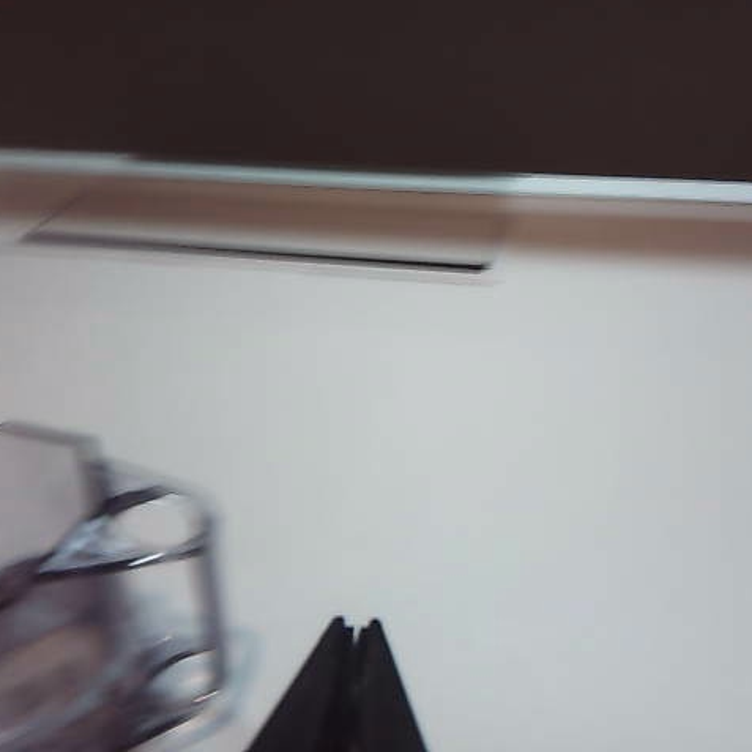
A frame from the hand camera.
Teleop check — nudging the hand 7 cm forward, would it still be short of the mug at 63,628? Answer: Yes.
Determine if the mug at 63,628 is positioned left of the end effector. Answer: Yes.
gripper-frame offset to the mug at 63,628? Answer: Left 12.8 cm, then down 13.8 cm, then forward 11.3 cm.
